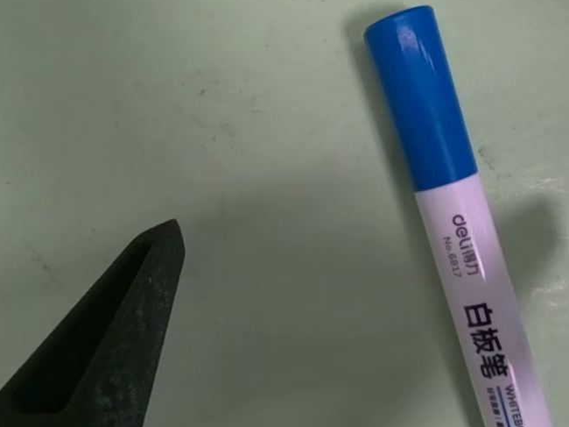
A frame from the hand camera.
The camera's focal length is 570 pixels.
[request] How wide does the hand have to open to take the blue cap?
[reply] 0.015 m
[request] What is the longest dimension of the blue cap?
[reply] 0.038 m
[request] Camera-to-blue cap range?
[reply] 0.120 m
